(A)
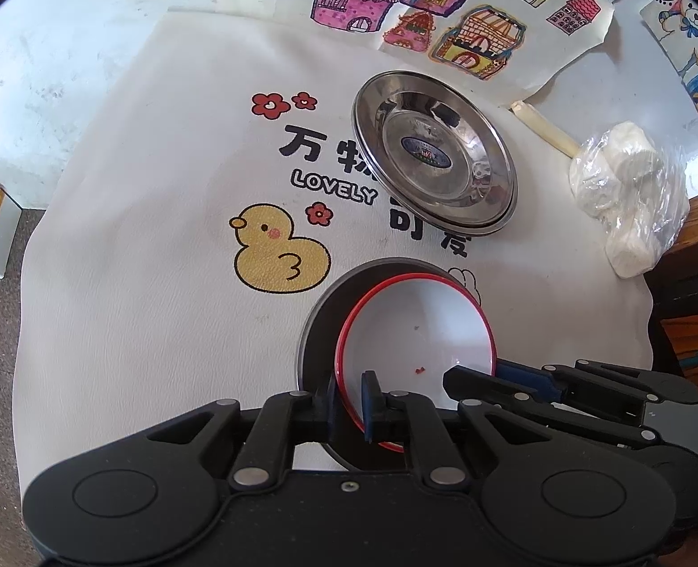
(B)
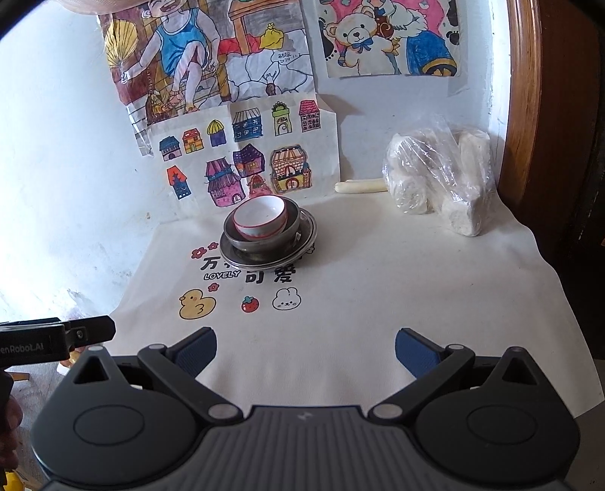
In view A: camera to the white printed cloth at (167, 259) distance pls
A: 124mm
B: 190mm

B

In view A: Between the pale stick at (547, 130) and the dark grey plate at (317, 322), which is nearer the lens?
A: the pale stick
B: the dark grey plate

B

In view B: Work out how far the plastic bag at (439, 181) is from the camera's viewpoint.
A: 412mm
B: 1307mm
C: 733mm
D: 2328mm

A

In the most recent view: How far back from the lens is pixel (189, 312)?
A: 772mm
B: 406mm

B

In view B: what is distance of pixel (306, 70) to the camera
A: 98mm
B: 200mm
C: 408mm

C

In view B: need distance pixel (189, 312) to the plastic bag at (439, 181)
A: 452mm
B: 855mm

A

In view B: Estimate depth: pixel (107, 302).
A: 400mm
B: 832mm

B

